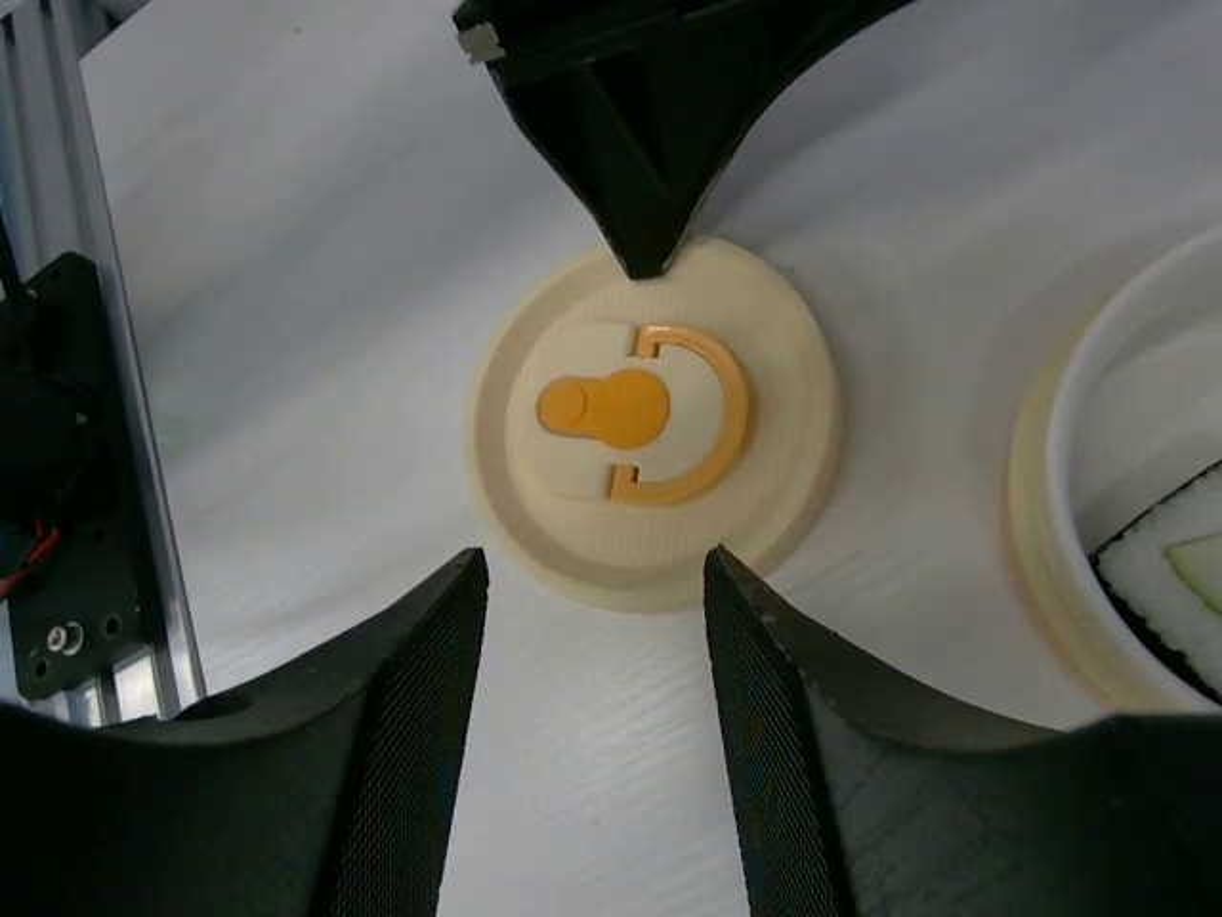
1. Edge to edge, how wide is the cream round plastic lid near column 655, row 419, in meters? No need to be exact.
0.11 meters
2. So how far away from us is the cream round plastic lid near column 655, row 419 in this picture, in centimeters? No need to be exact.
22 centimeters
